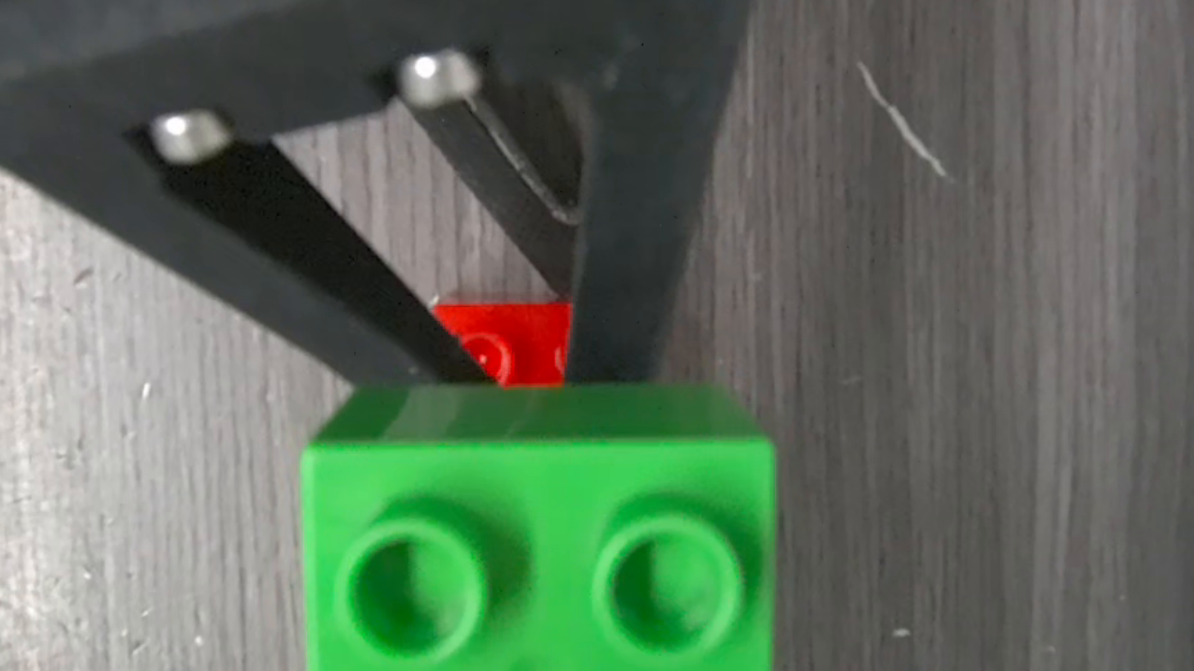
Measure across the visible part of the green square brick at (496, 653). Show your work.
Actual span ≈ 3.2 cm
Edge pixels: (307, 657), (771, 649)
Span in pixels = √((771 − 307)² + (657 − 649)²) = 464 px
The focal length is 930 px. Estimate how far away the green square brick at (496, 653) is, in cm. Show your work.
Distance = focal length × actual span / span in pixels = 930 × 3.2 / 464 = 6.4 cm
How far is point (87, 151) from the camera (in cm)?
7.8
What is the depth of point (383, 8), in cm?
6.7
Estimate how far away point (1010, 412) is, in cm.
16.2
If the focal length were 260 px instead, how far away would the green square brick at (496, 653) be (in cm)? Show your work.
Distance = focal length × actual span / span in pixels = 260 × 3.2 / 464 = 1.8 cm
